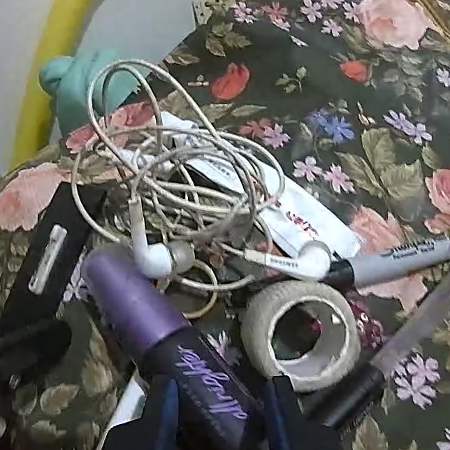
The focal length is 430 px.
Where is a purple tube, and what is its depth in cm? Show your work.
Position in the image: (151, 331)
Opposite edges: (142, 375), (204, 337)
Apparent size = sqrt((204 - 142)**2 + (375 - 337)**2) = 73 px
Real size ~ 2.3 cm
Distance = focal length * real size / apparent size = 430 * 2.3 / 73 = 13.5 cm
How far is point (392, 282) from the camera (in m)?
0.176
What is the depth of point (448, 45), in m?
0.223
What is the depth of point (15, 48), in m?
0.646
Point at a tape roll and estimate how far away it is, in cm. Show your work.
Position in the image: (334, 353)
Opposite edges: (243, 344), (355, 327)
Apparent size = sqrt((355 - 243)**2 + (344 - 327)**2) = 113 px
Real size ~ 3.8 cm
Distance = focal length * real size / apparent size = 430 * 3.8 / 113 = 14.5 cm
